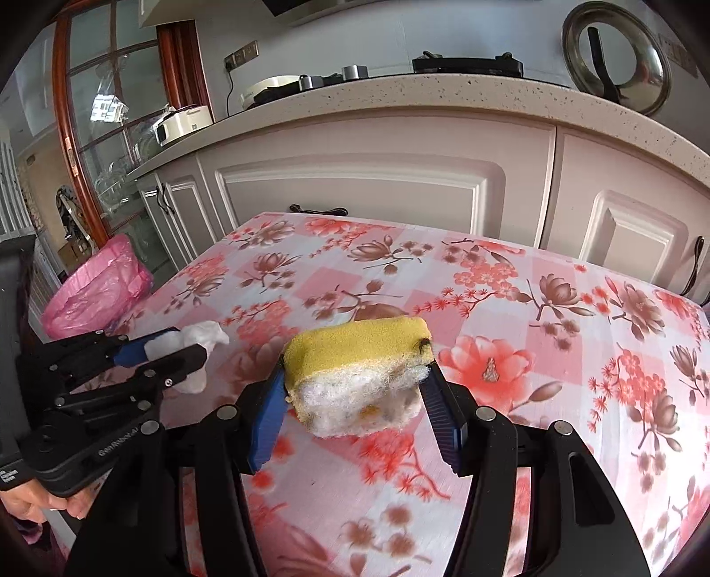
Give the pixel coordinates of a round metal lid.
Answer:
[617, 62]

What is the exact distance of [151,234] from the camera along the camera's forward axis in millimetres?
1216

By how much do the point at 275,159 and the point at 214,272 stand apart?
0.800 feet

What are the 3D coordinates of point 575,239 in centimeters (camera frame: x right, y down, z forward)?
(28.3, -7.1, 26.7)

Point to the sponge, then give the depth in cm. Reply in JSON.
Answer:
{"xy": [355, 355], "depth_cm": 10.4}

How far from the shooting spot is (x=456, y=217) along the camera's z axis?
35.1 cm

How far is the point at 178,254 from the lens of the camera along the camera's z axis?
1068 millimetres

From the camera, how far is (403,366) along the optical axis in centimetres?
10.4

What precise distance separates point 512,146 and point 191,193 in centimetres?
82.2

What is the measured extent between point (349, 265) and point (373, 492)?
0.234m

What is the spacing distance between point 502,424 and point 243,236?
45.0 centimetres

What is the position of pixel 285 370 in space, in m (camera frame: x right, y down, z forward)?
(-0.030, 0.031, 0.106)

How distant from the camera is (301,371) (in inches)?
3.99

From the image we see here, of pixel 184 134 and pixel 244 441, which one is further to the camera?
pixel 184 134

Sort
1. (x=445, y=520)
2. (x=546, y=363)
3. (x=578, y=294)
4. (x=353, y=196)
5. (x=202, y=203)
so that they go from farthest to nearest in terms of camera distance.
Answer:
(x=202, y=203) > (x=353, y=196) > (x=578, y=294) > (x=546, y=363) > (x=445, y=520)

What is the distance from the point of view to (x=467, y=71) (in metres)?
0.348

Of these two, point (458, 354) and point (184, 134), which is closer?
point (458, 354)

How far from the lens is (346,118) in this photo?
32.7 cm

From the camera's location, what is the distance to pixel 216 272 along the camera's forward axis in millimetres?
352
